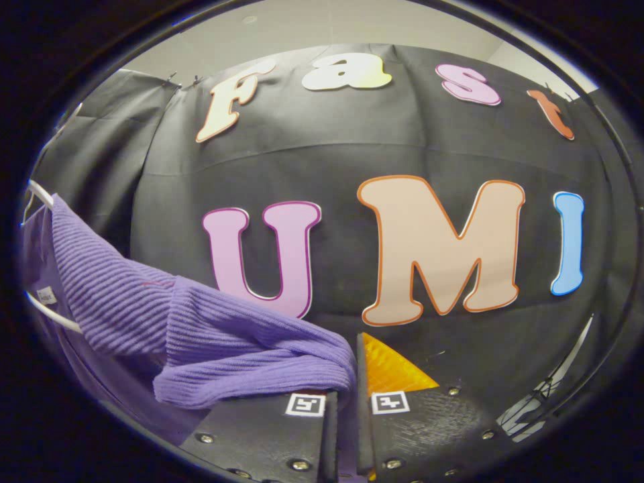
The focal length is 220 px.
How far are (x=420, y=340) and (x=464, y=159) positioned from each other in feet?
1.379

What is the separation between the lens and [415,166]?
34.5cm

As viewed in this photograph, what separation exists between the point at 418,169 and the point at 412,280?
0.231 metres

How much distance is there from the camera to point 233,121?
18.53 inches

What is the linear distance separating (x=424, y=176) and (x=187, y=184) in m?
0.572

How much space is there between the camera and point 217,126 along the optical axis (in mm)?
485

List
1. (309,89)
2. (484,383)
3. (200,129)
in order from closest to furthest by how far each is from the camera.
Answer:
(484,383) → (309,89) → (200,129)

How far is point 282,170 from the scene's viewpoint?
16.21 inches

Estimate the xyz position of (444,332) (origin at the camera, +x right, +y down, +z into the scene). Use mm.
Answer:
(239, 206, 340)

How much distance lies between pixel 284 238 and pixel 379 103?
40.3 centimetres

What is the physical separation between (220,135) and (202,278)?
1.385 feet

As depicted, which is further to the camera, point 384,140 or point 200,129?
point 200,129

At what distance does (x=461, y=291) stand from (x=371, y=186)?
277 millimetres

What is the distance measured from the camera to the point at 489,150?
12.59 inches

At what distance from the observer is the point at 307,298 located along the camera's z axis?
0.397 m

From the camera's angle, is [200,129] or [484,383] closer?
[484,383]

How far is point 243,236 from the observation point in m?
0.440

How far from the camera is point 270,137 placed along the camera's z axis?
428 mm

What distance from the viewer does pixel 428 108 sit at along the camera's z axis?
0.363 m

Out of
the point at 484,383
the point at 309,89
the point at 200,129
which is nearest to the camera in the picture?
the point at 484,383

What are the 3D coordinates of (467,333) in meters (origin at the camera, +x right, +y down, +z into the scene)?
(0.296, 0.218, 0.330)

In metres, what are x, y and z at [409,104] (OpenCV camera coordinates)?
(0.188, -0.361, 0.369)

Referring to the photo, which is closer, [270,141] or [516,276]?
[516,276]
